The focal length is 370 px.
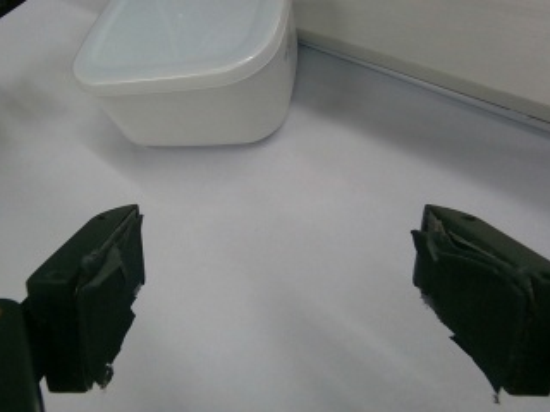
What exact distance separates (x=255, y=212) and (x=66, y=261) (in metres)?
0.145

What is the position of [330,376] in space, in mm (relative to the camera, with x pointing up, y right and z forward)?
(-73, 23, 160)

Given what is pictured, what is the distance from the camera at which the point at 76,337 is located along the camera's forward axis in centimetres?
6.4

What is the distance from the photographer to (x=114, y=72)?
19.5 centimetres

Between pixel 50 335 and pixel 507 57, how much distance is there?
0.809 ft

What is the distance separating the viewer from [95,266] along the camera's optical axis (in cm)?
6.9

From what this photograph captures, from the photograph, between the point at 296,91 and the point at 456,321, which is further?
the point at 296,91

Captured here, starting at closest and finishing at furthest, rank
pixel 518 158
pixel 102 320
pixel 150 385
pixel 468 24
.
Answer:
pixel 102 320 < pixel 150 385 < pixel 518 158 < pixel 468 24

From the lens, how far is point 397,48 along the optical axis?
9.18 inches

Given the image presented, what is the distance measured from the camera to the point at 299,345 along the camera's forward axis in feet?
0.554

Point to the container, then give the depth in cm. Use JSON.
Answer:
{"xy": [184, 59], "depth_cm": 19.0}

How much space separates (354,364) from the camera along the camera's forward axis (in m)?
0.161

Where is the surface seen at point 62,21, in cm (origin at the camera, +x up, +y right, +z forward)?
(19.4, -22.2, 37.2)

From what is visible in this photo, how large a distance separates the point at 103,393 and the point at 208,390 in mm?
53

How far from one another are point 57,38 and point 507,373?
0.433 metres

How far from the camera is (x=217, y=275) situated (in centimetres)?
19.4

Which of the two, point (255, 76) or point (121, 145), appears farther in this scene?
point (121, 145)

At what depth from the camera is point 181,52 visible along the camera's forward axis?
19.3 cm
